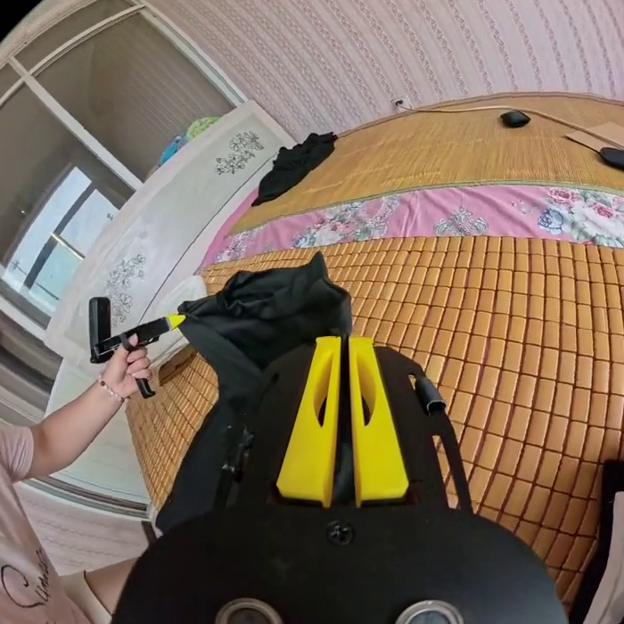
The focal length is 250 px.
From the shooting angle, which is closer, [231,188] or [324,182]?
[324,182]

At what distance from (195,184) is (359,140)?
0.861 metres

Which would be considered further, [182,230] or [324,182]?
[182,230]

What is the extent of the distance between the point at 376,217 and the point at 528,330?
42.0cm

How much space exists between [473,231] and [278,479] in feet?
1.512

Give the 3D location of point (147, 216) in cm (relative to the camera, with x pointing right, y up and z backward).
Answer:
(-82.7, 48.8, -108.1)

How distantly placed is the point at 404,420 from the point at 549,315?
1.006 feet

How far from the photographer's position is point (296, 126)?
1.391m

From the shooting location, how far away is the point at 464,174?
465 millimetres

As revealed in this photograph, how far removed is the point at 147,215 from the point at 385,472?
1.431 meters

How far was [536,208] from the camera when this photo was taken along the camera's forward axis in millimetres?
308

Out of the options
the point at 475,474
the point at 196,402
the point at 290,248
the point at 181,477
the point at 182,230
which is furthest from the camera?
the point at 182,230

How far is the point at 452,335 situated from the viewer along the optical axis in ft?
0.966

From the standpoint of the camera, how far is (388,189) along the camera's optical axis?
0.603 m

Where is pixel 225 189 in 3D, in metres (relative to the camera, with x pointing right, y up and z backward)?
(-0.491, 0.687, -1.298)

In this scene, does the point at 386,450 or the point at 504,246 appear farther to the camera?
the point at 504,246

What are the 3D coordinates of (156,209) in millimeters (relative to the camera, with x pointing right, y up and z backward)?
(-793, 524, -1104)

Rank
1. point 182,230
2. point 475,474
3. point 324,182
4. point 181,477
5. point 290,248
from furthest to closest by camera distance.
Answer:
point 182,230 > point 324,182 > point 290,248 > point 181,477 > point 475,474

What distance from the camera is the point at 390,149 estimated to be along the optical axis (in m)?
0.768

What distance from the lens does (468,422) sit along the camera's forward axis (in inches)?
8.82

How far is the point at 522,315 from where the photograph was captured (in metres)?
0.246

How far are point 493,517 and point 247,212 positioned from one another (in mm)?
1440

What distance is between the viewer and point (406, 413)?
7.2cm
